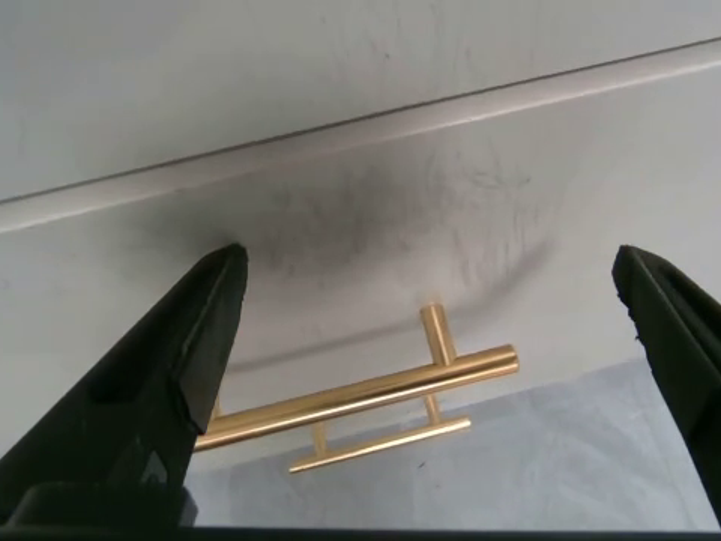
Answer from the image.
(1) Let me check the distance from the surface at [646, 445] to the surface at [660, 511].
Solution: ~2.8 in
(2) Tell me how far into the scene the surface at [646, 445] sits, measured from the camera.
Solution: ~22.3 in
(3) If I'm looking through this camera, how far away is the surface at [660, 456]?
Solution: ~22.1 in
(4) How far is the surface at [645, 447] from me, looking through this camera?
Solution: ~22.3 in
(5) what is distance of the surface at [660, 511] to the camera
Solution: ~21.2 in
